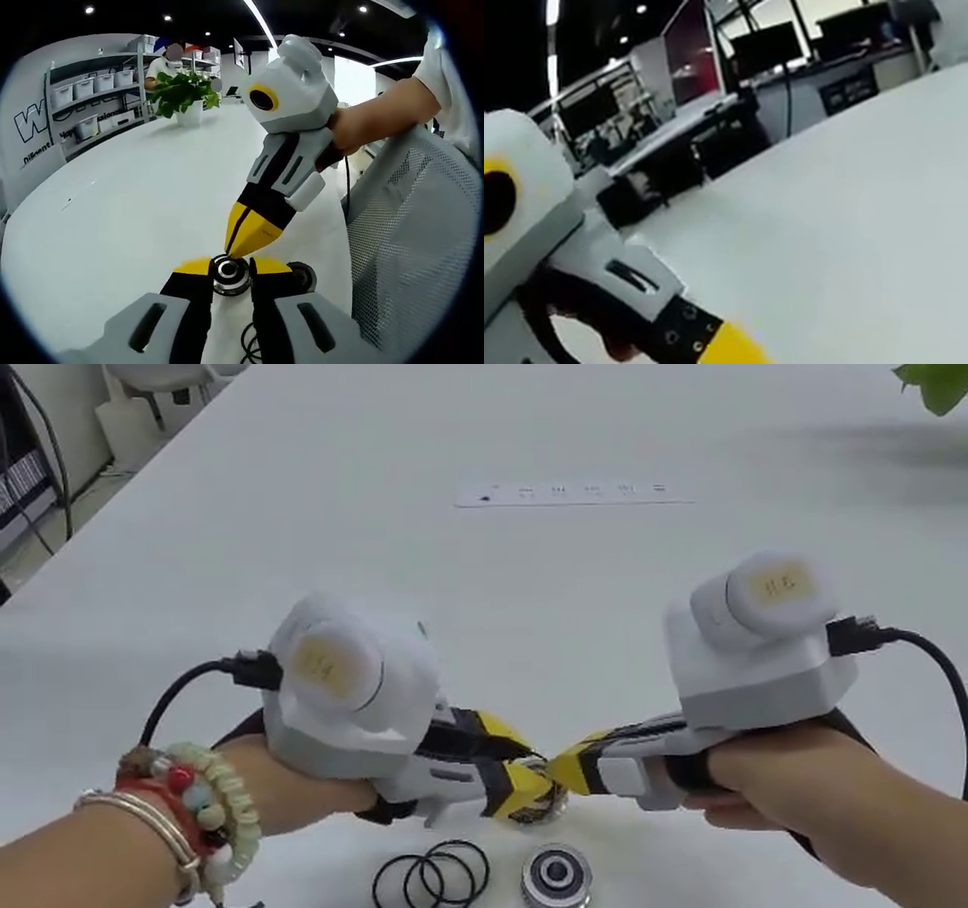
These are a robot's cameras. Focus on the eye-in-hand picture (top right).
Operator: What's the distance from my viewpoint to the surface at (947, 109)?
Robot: 0.487 m
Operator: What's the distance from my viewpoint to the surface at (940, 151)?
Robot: 0.358 m
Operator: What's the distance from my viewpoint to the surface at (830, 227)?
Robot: 0.312 m
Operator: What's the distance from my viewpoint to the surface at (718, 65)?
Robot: 0.656 m
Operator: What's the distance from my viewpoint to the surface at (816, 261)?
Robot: 0.275 m
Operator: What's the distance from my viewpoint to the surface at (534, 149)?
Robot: 0.130 m
